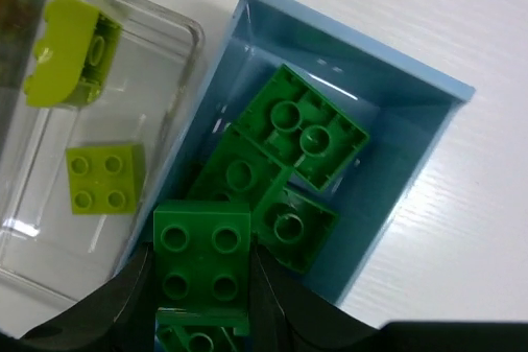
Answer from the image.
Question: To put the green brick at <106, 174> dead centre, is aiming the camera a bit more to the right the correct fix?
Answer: no

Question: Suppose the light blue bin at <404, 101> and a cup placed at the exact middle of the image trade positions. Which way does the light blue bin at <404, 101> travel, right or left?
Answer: left

